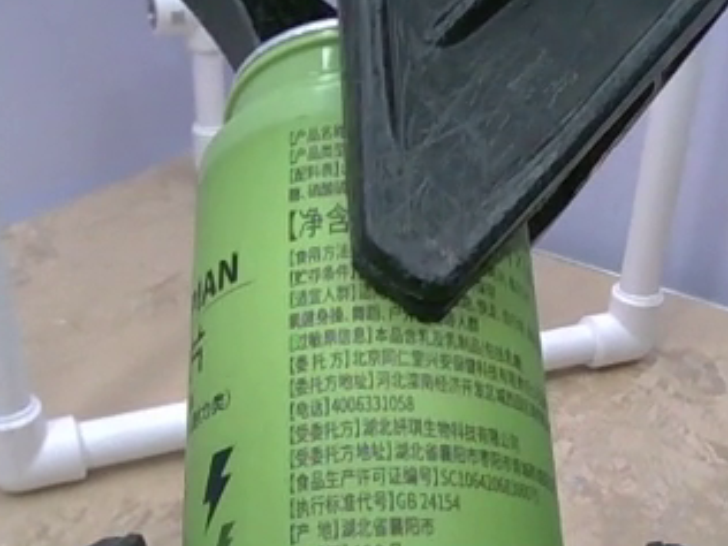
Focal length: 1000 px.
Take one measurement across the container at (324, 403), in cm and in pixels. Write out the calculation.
Physical size ~ 4.6 cm
Endpoints: (190, 407), (545, 399)
Size in pixels = sqrt((545 - 190)**2 + (407 - 399)**2) = 355 px
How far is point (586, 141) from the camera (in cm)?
13.1
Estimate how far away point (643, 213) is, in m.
0.602
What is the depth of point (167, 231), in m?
0.773
